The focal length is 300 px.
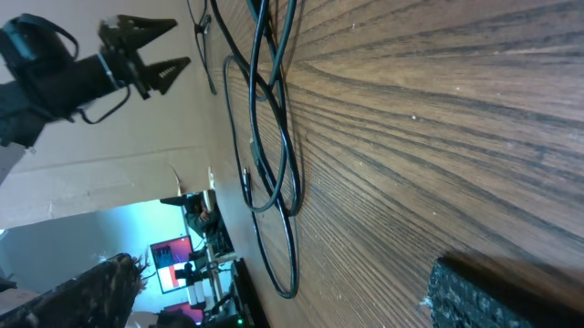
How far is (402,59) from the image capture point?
0.096 m

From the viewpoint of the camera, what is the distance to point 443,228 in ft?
0.303

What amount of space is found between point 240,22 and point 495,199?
0.885 feet

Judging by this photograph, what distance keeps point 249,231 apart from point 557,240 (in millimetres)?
384

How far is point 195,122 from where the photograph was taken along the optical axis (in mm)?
952

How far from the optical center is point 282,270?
287mm

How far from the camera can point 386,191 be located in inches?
4.56

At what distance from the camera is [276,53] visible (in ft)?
0.610

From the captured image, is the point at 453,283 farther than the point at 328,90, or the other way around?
the point at 328,90

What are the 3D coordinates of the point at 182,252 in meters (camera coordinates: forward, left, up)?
(3.606, 1.303, -1.105)

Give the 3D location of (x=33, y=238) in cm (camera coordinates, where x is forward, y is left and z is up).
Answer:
(377.7, 330.2, -97.7)

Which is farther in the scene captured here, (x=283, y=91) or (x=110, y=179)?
(x=110, y=179)

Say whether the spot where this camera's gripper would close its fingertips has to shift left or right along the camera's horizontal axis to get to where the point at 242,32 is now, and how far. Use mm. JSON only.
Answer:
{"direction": "left", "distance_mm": 45}

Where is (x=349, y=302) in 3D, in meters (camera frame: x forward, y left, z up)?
(0.164, -0.033, -0.078)

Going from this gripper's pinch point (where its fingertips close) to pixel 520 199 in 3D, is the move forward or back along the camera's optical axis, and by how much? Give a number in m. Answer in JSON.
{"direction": "back", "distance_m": 0.026}

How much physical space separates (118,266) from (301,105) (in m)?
0.127

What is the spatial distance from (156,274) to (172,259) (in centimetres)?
27.7

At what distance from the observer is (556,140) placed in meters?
0.060

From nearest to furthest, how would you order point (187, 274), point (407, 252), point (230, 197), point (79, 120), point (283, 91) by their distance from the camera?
point (407, 252) < point (283, 91) < point (230, 197) < point (79, 120) < point (187, 274)

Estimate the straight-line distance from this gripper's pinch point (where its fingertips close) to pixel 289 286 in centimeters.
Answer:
19.4

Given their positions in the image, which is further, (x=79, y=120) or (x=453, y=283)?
(x=79, y=120)

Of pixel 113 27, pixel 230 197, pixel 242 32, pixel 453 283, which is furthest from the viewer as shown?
pixel 230 197

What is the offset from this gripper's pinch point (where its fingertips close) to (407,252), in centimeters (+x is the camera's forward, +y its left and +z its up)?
(1.6, -4.4, 0.1)

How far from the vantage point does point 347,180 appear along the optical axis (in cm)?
14.3

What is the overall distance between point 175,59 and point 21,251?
15.693ft

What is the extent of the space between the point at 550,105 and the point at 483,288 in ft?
0.146

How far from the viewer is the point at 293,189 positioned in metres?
0.212
